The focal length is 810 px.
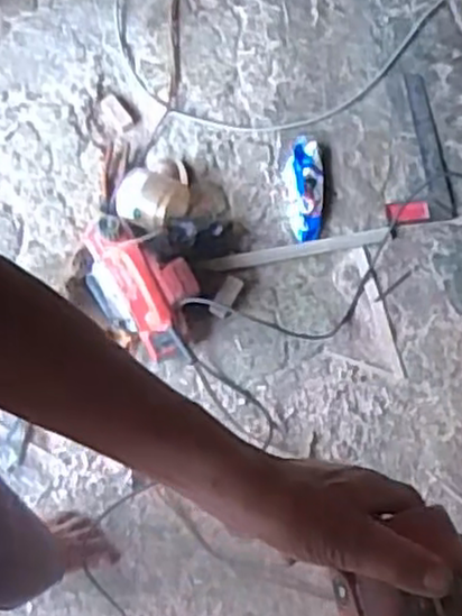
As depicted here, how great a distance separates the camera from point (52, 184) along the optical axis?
1494mm

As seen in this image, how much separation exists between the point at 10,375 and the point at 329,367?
968 millimetres

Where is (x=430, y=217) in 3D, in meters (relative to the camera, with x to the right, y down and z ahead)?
(0.352, -0.156, 1.458)

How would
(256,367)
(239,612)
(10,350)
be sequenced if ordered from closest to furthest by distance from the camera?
(10,350)
(239,612)
(256,367)

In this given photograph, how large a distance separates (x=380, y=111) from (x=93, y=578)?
0.967 metres

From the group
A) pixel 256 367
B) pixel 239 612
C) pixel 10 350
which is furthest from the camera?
pixel 256 367

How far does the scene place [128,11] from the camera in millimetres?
1613

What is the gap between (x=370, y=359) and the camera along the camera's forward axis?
4.516ft

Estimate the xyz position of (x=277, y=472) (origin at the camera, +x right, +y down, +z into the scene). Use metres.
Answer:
(0.026, 0.095, 0.457)

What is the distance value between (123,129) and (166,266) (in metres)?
0.328

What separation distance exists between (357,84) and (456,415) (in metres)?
0.639

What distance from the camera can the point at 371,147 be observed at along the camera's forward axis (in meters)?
1.504

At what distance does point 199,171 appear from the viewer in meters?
1.505

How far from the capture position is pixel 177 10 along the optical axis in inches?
62.99

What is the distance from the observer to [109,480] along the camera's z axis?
1.319 m

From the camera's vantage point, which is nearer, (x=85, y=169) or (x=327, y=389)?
(x=327, y=389)

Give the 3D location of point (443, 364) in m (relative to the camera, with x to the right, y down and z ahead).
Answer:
(0.359, 0.098, 1.370)

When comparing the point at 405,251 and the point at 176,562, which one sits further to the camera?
the point at 405,251

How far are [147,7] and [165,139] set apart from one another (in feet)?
0.896

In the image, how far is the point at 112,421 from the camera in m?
0.458

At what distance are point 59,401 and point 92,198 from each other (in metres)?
1.061

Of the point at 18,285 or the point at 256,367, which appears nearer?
the point at 18,285

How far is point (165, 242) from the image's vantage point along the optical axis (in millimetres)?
1383
